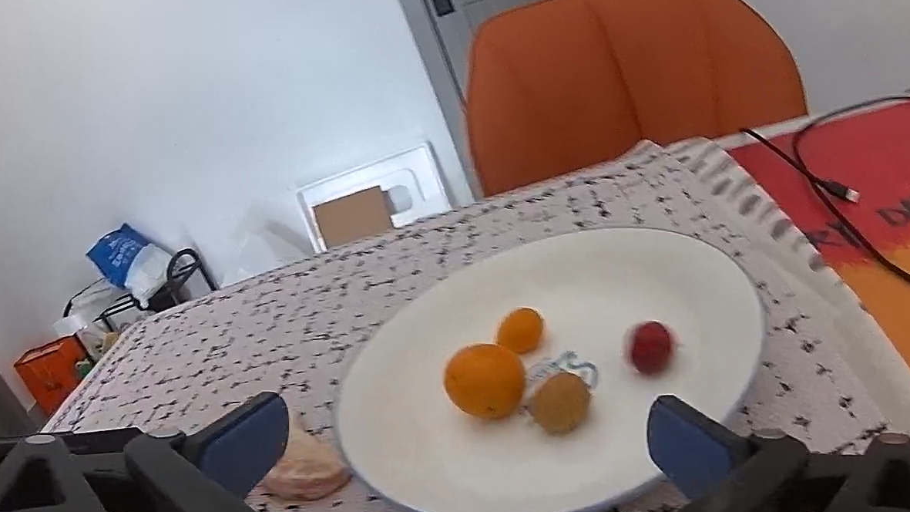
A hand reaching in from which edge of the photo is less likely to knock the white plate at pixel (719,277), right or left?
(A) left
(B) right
A
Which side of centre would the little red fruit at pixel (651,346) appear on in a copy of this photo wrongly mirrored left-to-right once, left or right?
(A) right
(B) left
B
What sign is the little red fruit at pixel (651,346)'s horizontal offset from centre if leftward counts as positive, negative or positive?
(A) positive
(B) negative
B
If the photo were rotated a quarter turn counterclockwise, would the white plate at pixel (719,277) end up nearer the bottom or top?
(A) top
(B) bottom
A
